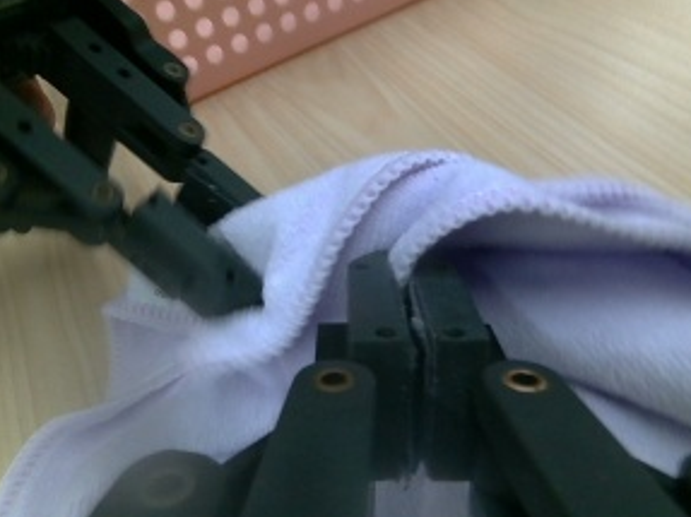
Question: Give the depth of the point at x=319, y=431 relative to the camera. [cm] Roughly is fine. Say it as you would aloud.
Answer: six centimetres

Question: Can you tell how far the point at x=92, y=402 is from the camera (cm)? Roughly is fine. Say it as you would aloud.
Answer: nineteen centimetres

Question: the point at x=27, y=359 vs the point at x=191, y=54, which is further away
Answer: the point at x=191, y=54

